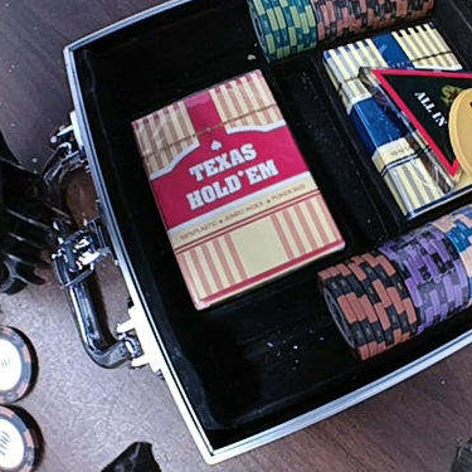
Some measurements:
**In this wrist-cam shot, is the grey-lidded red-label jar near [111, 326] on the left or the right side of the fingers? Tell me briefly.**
I can't find the grey-lidded red-label jar in this picture.

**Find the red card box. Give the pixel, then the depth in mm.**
[238, 185], 175 millimetres

